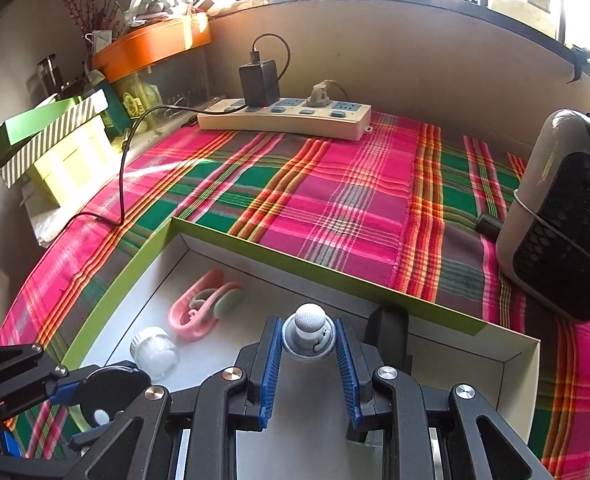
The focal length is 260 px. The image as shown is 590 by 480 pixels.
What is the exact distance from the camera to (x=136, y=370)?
101 mm

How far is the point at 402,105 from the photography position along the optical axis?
360mm

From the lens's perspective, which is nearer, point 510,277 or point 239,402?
point 239,402

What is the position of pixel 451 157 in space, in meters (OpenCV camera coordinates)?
(0.184, -0.102, 0.258)

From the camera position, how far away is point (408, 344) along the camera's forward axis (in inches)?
4.91

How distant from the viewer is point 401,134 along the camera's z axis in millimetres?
297

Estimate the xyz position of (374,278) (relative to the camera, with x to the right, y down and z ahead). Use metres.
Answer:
(0.050, 0.024, 0.159)

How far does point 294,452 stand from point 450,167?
293 mm

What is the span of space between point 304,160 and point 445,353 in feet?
0.719

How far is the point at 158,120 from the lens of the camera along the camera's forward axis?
16.85 inches

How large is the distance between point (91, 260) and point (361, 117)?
1.093 ft

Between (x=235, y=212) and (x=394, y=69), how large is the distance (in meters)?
0.343

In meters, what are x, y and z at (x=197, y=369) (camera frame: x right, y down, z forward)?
(-0.057, 0.073, 0.128)

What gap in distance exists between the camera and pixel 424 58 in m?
0.289

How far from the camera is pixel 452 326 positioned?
10.6 cm

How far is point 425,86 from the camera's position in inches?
12.59

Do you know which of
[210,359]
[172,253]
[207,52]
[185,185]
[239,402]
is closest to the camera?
[239,402]

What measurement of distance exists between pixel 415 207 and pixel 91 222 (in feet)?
1.160

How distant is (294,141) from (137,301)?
0.240 metres

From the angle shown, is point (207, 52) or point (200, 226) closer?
point (200, 226)

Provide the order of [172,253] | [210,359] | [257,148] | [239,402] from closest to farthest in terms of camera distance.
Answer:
[239,402]
[210,359]
[172,253]
[257,148]

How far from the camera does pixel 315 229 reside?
19.3cm

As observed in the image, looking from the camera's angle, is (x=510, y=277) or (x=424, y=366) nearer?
(x=424, y=366)
